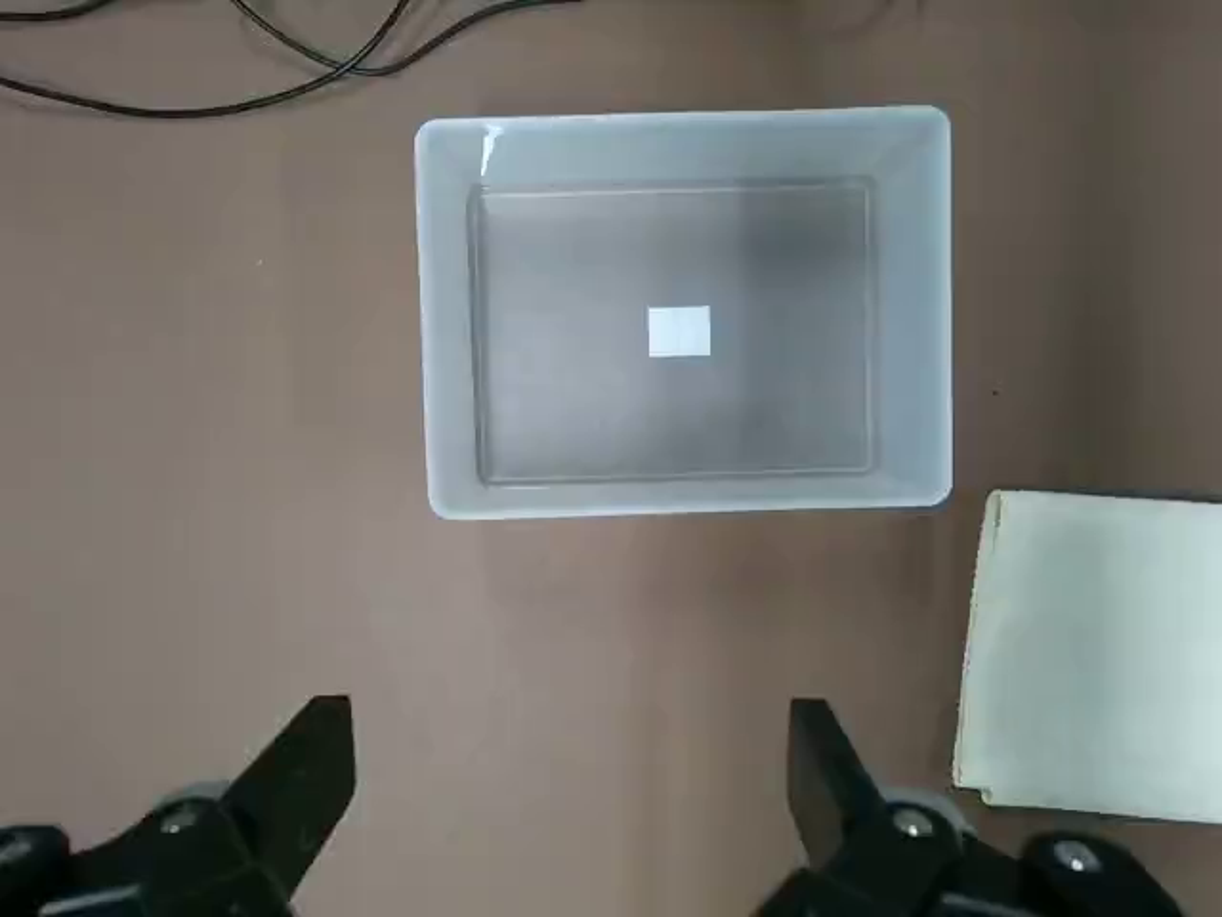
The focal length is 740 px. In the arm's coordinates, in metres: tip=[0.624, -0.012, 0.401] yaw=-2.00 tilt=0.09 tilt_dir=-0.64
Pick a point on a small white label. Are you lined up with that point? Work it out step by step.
Small white label: pixel (680, 333)
Spot straight below the gripper: (602, 516)
Error right in the image ≈ 0.059 m
Error up in the image ≈ 0.136 m
Image right, in the arm's axes = (cos(yaw), sin(yaw)) = (cos(-2.00), sin(-2.00)) = (-0.416, -0.909)
Image up, in the arm's axes = (-sin(yaw), cos(yaw)) = (0.909, -0.416)
Move = error right × image right + error up × image up = 0.059 × (-0.416, -0.909) + 0.136 × (0.909, -0.416) = (0.099, -0.110) m
Target = tip + move = (0.624, -0.012) + (0.099, -0.110) = (0.723, -0.122) m
Distance to move = √(0.099² + (-0.110)²) = 0.148 m
Lined up (within 0.02 m)? 0.148 ≥ 0.02, so no
